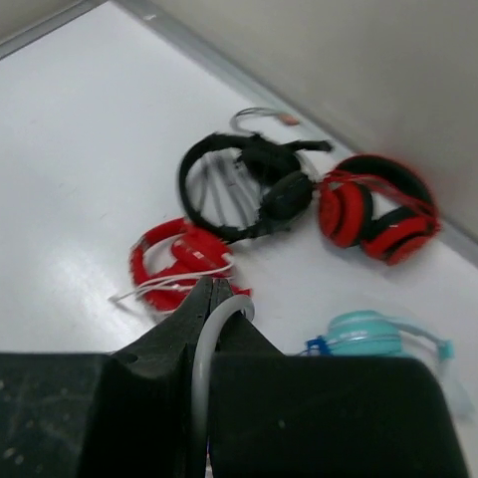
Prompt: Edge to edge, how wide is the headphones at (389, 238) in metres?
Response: 0.166 m

